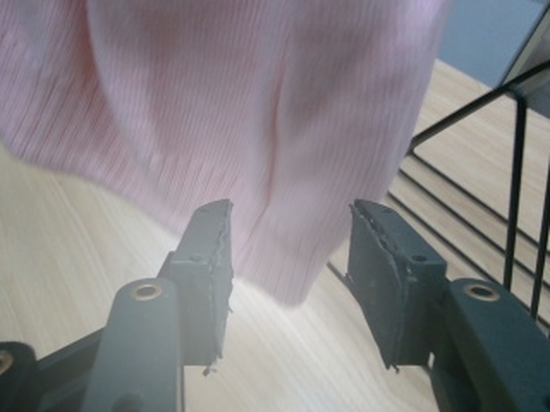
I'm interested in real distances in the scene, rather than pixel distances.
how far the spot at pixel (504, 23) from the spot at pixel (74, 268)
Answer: 1.460 metres.
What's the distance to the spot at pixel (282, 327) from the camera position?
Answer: 0.254 metres.
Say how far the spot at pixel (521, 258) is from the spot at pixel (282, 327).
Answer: 0.207 metres.
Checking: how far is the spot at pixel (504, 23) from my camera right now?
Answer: 1.232 metres.
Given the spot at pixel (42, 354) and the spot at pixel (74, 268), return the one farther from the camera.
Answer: The spot at pixel (74, 268).
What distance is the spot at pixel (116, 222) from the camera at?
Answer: 0.300 metres.
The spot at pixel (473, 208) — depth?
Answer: 0.341 metres.
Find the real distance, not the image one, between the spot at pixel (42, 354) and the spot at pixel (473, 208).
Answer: 0.356 metres.
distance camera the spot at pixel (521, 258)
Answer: 0.310 metres.
